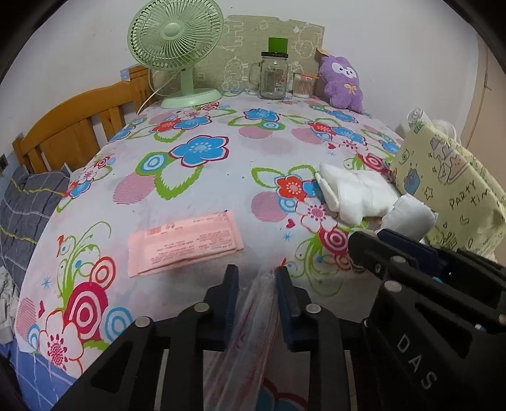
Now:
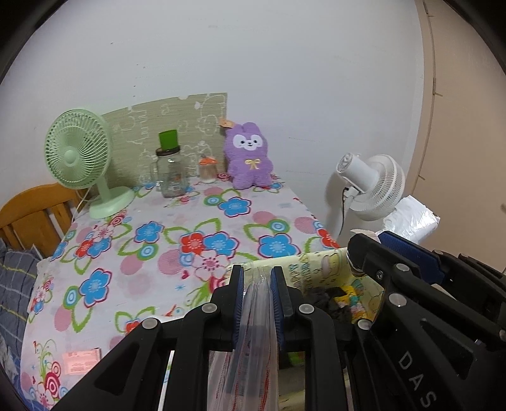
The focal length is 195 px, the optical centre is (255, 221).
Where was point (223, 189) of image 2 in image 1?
[321, 104]
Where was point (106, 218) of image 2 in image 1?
[191, 107]
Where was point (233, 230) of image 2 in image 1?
[353, 129]
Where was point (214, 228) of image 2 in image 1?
[335, 123]
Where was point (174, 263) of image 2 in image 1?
[312, 136]
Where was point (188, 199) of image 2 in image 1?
[290, 102]
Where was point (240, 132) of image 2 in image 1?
[337, 61]
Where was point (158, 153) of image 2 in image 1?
[265, 54]
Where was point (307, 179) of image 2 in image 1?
hidden
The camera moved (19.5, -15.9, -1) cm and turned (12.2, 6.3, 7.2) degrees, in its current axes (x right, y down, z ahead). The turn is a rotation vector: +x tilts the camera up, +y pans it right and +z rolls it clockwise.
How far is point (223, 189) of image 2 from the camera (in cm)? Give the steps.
In image 1: (321, 104)
Lens distortion: too large to triangulate
Depth by eye ≈ 56.4 cm
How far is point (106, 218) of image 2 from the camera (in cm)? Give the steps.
In image 1: (191, 107)
Lens distortion: too large to triangulate
Depth by eye ≈ 43.8 cm
